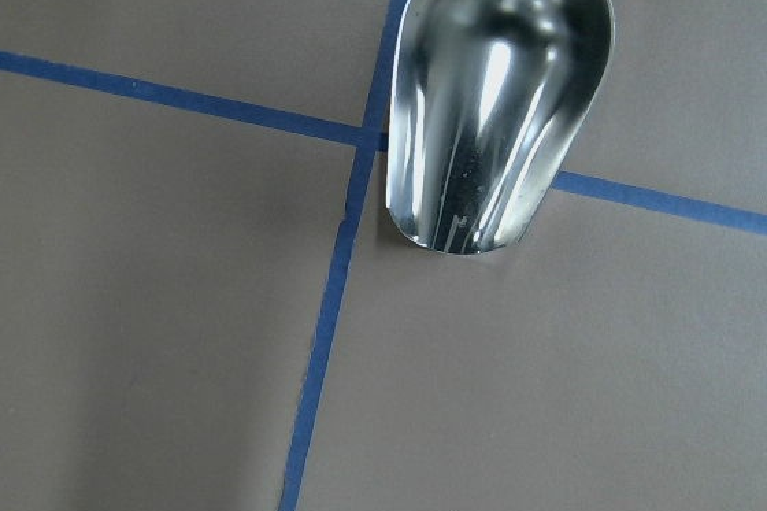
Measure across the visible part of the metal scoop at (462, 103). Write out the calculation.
True span ~ 9.2 cm
Edge pixels: (392, 100), (586, 111)
Apparent span = sqrt((586 - 392)**2 + (111 - 100)**2) = 194 px
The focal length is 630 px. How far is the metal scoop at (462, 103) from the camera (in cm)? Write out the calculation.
Distance from the camera = focal length * true span / apparent span = 630 * 9.2 / 194 = 29.9 cm
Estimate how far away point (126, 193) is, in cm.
33.4
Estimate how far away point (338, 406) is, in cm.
33.3
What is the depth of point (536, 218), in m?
0.33
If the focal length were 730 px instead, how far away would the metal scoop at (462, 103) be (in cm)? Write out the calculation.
Distance from the camera = focal length * true span / apparent span = 730 * 9.2 / 194 = 34.6 cm
